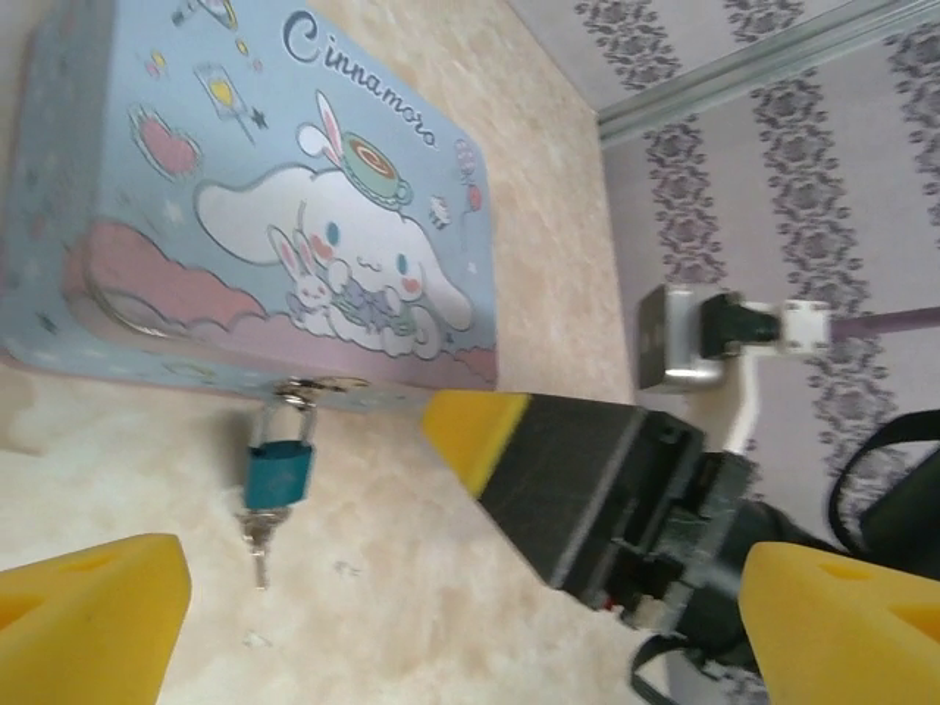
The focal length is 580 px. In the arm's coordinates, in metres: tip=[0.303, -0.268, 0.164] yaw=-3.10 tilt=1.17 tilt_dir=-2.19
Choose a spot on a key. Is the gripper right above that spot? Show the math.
Key: pixel (259, 525)
Going straight down, the gripper lands at: (54, 565)
Gap right in the picture ≈ 0.071 m
Gap up in the picture ≈ 0.017 m
Picture right, in the arm's axes = (cos(yaw), sin(yaw)) = (cos(-3.10), sin(-3.10)) = (-0.999, -0.042)
Picture up, in the arm's axes = (-sin(yaw), cos(yaw)) = (0.042, -0.999)
Move = gap right × picture right + gap up × picture up = 0.071 × (-0.999, -0.042) + 0.017 × (0.042, -0.999) = (-0.070, -0.020) m
Goal = tip + move = (0.303, -0.268) + (-0.070, -0.020) = (0.233, -0.288) m
Distance to move = √((-0.070)² + (-0.020)²) = 0.073 m
Lined up (within 0.02 m)? 0.073 ≥ 0.02, so no
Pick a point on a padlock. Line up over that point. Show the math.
Padlock: pixel (279, 463)
Going straight down, the gripper lands at: (54, 565)
Gap right in the picture ≈ 0.059 m
Gap up in the picture ≈ 0.039 m
Picture right, in the arm's axes = (cos(yaw), sin(yaw)) = (cos(-3.10), sin(-3.10)) = (-0.999, -0.042)
Picture up, in the arm's axes = (-sin(yaw), cos(yaw)) = (0.042, -0.999)
Move = gap right × picture right + gap up × picture up = 0.059 × (-0.999, -0.042) + 0.039 × (0.042, -0.999) = (-0.057, -0.041) m
Goal = tip + move = (0.303, -0.268) + (-0.057, -0.041) = (0.246, -0.309) m
Distance to move = √((-0.057)² + (-0.041)²) = 0.070 m
Lined up before moving (within 0.02 m)? 0.070 ≥ 0.02, so no
